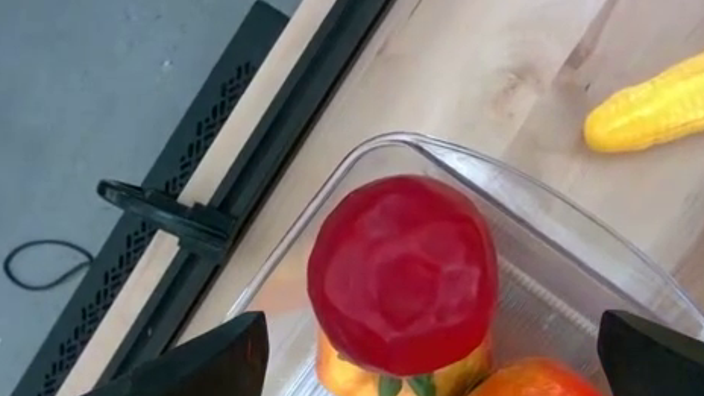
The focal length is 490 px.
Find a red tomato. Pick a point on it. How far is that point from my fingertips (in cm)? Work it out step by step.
Where the fingertips would meet: pixel (434, 337), depth ≈ 11.0 cm
Red tomato: pixel (402, 270), depth ≈ 14.9 cm
Forward = object depth - fingertip depth = 14.9 - 11.0 = 3.9 cm
Right of the fingertips ≈ -0.6 cm
Down from the fingertips ≈ -1.3 cm
Distance = √(forward² + right² + down²) = √(3.9² + (-0.6)² + (-1.3)²) = 4.2 cm
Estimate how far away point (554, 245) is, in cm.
25.3
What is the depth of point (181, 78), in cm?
117.3
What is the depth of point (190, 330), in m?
0.28
